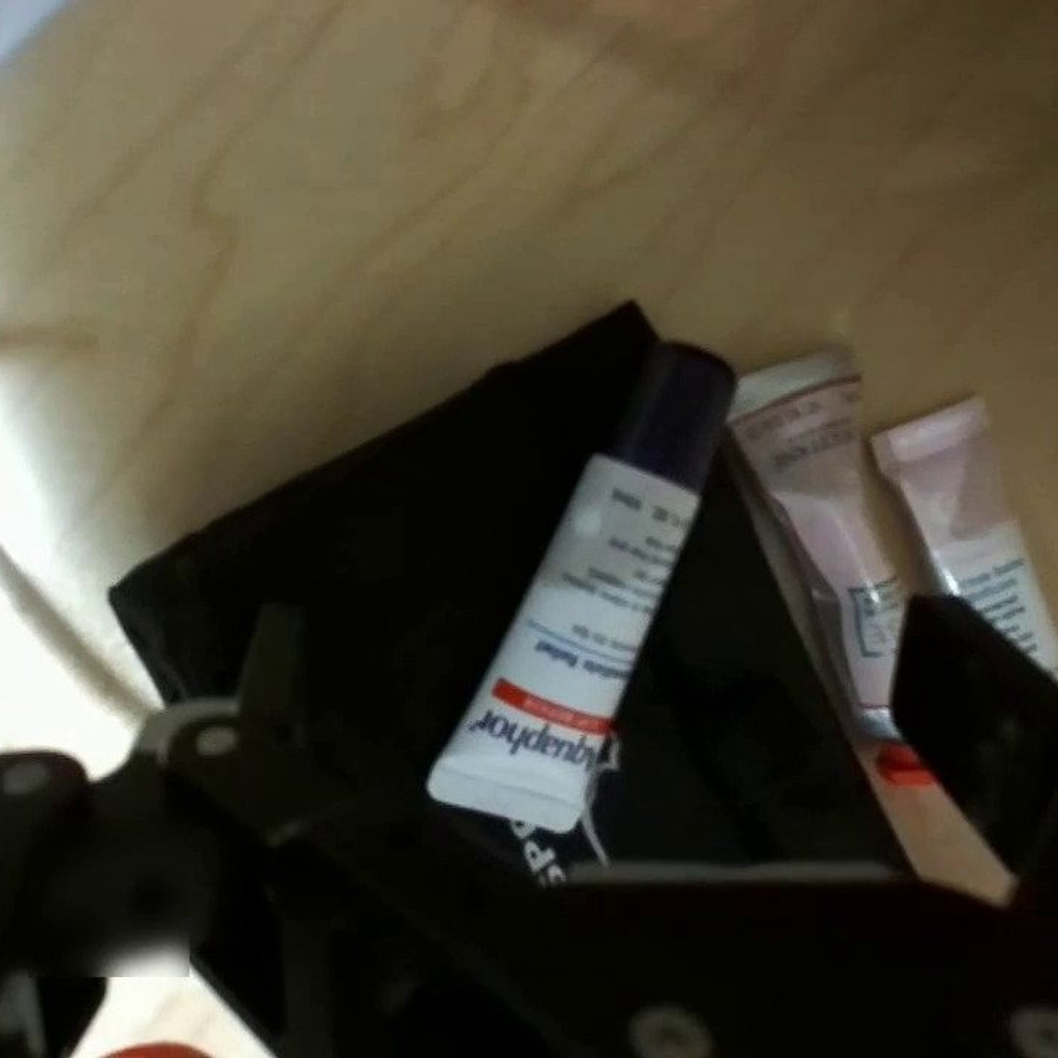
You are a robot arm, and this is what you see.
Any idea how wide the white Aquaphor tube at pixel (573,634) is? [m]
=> around 0.020 m
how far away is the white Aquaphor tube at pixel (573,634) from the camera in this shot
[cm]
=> around 17.4 cm
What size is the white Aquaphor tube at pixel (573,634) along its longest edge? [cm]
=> around 8.5 cm
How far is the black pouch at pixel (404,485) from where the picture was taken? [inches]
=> around 7.1 in
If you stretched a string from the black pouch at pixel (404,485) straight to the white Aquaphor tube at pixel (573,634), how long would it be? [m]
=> around 0.037 m
